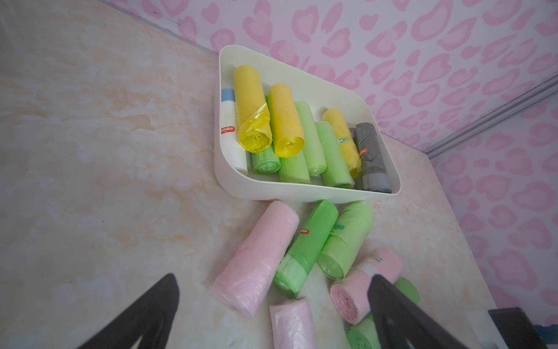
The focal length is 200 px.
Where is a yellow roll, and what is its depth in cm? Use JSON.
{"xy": [252, 112], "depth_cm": 28.2}
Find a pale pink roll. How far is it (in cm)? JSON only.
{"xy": [239, 288], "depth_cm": 20.6}
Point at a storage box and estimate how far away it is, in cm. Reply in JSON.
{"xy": [324, 95], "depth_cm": 45.9}
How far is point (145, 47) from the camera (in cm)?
35.1
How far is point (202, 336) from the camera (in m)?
0.211
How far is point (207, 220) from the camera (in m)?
0.266
